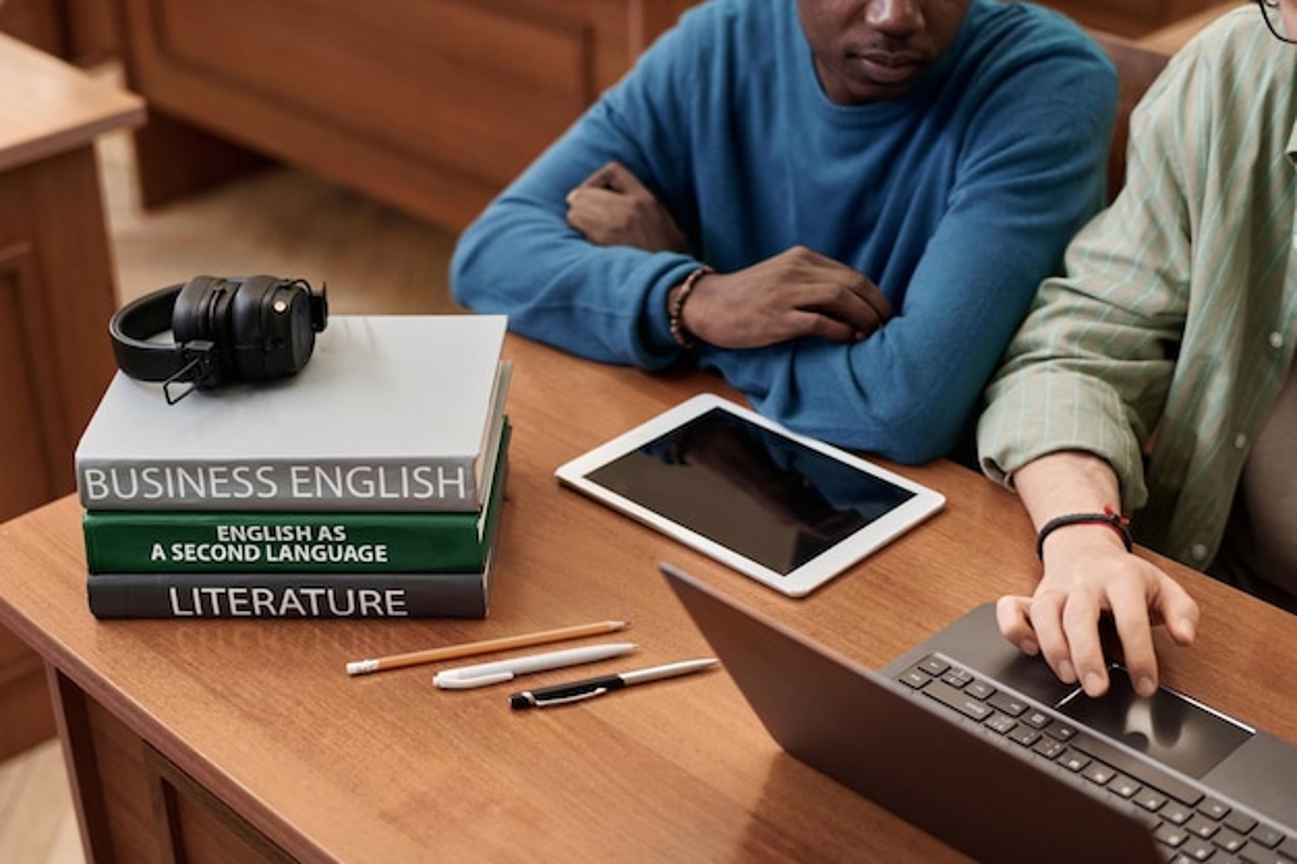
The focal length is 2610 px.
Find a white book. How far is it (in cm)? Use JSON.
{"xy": [318, 427], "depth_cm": 162.6}
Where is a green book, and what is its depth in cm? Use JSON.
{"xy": [293, 539], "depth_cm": 161.4}
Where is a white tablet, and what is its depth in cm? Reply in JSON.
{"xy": [751, 494], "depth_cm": 175.7}
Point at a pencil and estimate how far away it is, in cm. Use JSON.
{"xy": [481, 647], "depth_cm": 160.2}
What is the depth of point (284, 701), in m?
1.56
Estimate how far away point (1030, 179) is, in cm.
189.1
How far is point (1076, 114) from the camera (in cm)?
191.9
